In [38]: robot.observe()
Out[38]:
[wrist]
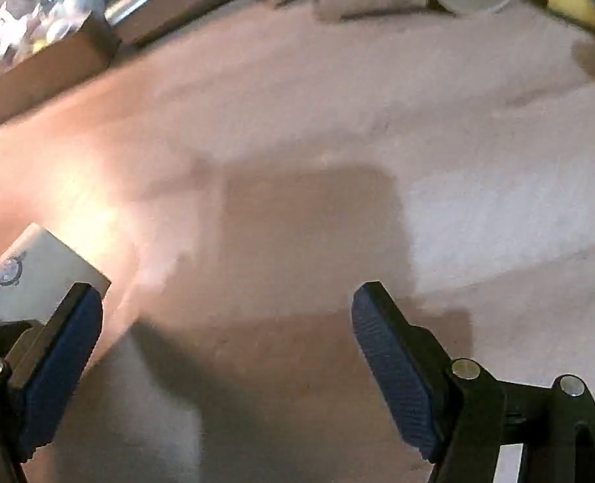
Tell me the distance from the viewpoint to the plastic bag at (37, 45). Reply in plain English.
Along the camera's viewing axis, the plastic bag at (37, 45) is 38.4 cm out.
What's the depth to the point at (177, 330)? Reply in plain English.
The camera is separated from the point at (177, 330) by 19.7 cm.
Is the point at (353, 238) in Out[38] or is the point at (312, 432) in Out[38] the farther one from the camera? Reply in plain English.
Of the point at (353, 238) in Out[38] and the point at (312, 432) in Out[38], the more distant from the viewpoint is the point at (353, 238) in Out[38].
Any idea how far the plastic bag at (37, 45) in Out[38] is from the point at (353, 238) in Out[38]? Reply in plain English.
The actual distance between the plastic bag at (37, 45) in Out[38] and the point at (353, 238) in Out[38] is close to 46.3 cm.
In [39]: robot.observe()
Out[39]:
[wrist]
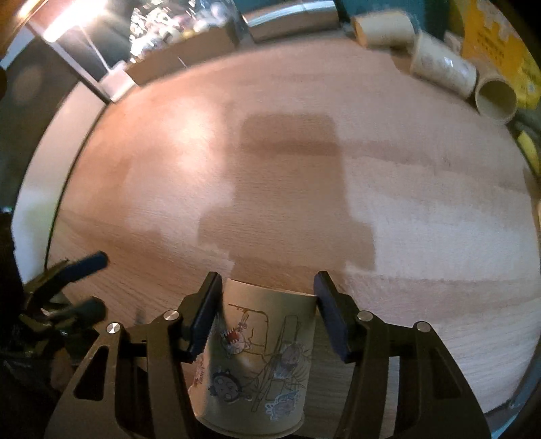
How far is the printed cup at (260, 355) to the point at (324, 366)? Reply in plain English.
The estimated distance from the point at (324, 366) to the printed cup at (260, 355) is 7.5 cm.
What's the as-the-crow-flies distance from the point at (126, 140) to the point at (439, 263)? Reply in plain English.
Straight-line distance, the point at (126, 140) to the point at (439, 263): 43.9 cm.
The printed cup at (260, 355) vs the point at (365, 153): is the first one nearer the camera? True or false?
true
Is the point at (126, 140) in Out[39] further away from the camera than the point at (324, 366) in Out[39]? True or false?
true
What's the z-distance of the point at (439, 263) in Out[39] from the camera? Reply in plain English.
From the look of it, the point at (439, 263) in Out[39] is 12.1 cm from the camera.
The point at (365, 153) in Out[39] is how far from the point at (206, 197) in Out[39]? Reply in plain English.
A string stretched from the point at (206, 197) in Out[39] to the point at (365, 153) in Out[39] would measure 15.2 cm.
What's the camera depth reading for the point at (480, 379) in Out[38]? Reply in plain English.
The depth of the point at (480, 379) in Out[38] is 7.9 cm.
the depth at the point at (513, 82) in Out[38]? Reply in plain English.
Measured from the camera, the point at (513, 82) in Out[38] is 20.8 cm away.
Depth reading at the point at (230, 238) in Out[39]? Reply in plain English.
From the lens, the point at (230, 238) in Out[39] is about 17.4 cm away.
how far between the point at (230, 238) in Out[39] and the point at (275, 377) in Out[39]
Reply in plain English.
The estimated distance from the point at (275, 377) in Out[39] to the point at (230, 238) in Out[39] is 11.7 cm.
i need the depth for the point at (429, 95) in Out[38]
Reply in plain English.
The point at (429, 95) in Out[38] appears at a camera distance of 22.7 cm.
